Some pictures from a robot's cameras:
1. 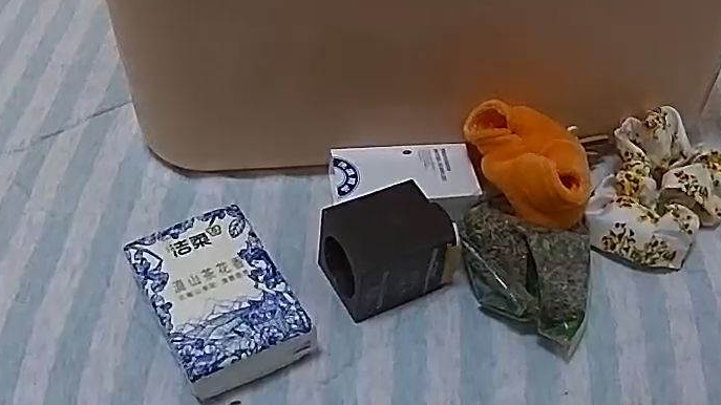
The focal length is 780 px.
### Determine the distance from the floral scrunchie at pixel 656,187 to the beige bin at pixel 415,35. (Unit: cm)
12.8 cm

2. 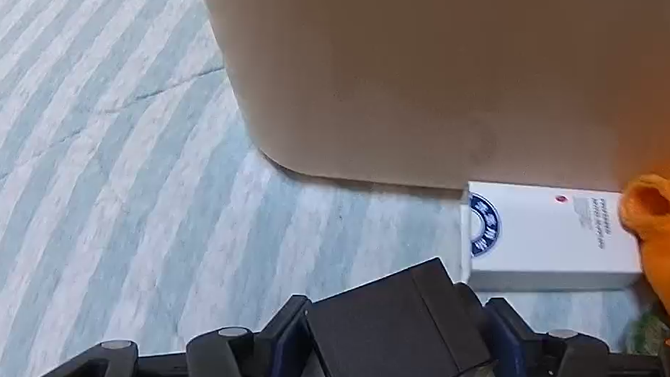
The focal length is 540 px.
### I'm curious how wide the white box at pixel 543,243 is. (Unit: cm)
3.5 cm

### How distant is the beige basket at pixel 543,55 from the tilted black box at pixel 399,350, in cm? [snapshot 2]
7.9 cm

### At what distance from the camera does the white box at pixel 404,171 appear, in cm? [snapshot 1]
32.2 cm

